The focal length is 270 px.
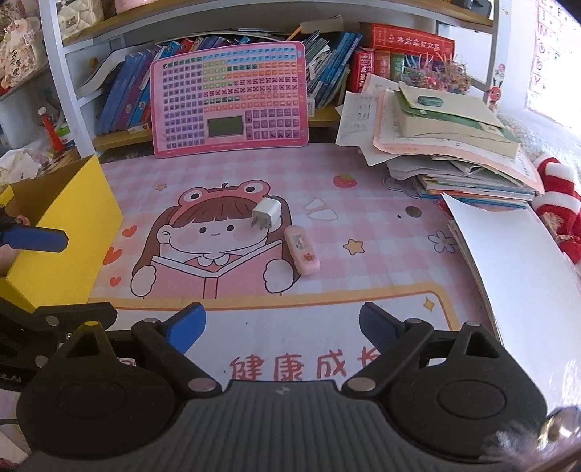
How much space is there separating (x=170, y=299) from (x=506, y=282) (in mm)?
392

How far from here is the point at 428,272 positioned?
0.28 metres

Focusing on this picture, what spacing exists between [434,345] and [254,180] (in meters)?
0.39

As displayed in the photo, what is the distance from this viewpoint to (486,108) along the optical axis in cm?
33.5

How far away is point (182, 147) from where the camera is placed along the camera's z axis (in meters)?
0.50

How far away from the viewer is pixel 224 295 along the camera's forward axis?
0.909ft

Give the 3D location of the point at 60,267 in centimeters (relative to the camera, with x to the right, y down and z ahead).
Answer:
(-24.4, 2.9, 22.6)

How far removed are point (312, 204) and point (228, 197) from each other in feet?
0.41

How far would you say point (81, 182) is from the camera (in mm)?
268

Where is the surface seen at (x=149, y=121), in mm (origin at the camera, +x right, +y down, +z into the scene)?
(-310, -282, 542)

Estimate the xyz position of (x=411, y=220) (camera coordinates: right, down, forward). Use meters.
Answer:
(0.183, -0.030, 0.346)

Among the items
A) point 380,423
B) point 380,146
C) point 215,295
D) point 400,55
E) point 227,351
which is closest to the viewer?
point 380,423

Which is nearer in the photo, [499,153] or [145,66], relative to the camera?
[499,153]

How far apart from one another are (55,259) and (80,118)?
0.45 metres

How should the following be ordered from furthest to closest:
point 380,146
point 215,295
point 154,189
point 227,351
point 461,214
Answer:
point 154,189 → point 380,146 → point 461,214 → point 215,295 → point 227,351

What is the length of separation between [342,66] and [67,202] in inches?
21.56

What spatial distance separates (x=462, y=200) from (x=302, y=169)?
0.27 meters

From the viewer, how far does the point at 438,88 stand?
1.446ft

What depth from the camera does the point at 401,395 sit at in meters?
0.05

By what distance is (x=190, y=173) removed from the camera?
45.5 centimetres

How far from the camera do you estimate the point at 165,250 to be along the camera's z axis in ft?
1.07

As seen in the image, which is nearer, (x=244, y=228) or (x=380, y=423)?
(x=380, y=423)

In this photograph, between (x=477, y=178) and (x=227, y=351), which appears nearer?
(x=227, y=351)
